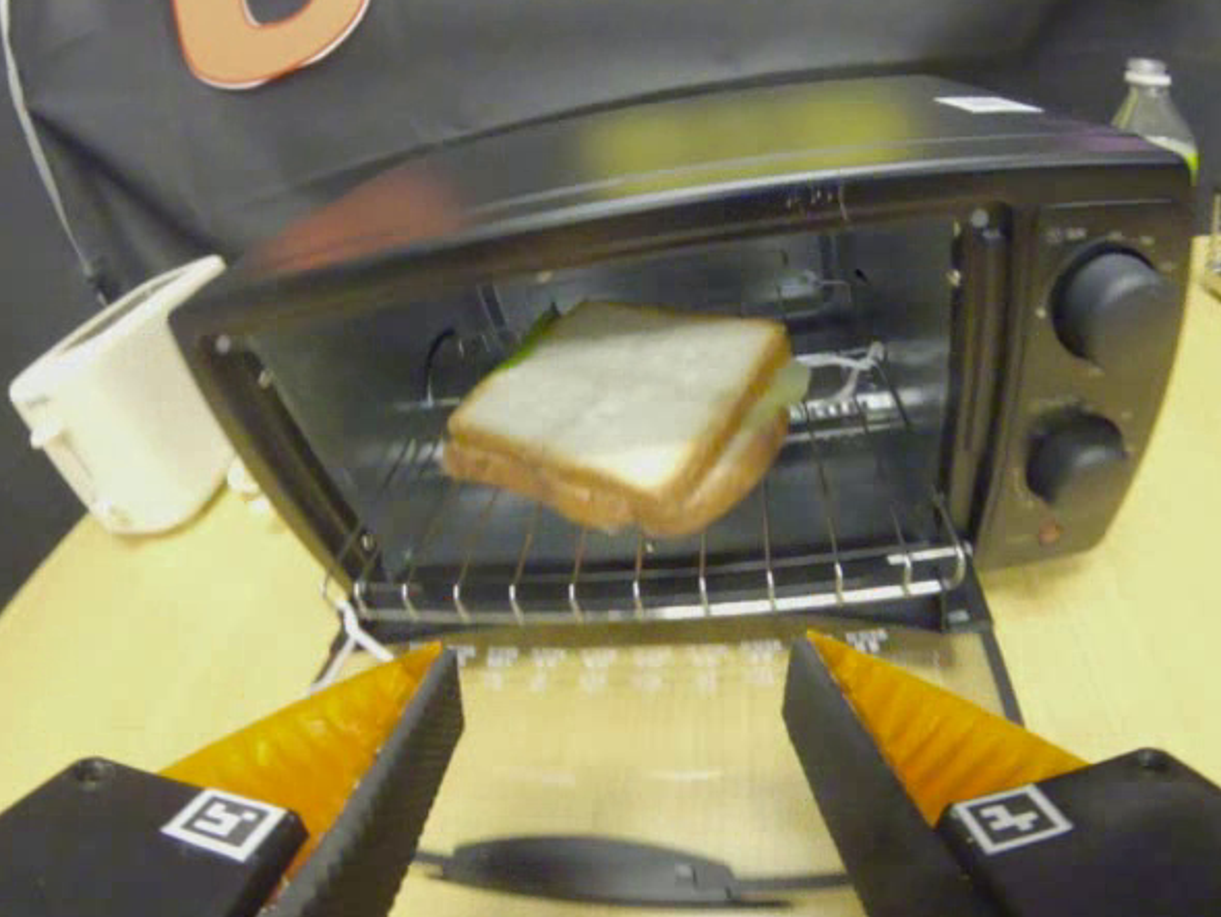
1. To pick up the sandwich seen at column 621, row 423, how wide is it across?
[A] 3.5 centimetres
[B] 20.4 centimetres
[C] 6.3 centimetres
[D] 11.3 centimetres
[D] 11.3 centimetres
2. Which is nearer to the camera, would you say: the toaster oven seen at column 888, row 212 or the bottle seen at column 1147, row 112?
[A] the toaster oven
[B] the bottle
[A] the toaster oven
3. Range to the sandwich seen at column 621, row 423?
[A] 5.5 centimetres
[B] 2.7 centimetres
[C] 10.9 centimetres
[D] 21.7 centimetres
[D] 21.7 centimetres
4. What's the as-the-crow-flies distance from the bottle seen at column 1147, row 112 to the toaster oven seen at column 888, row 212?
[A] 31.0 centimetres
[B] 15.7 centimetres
[A] 31.0 centimetres
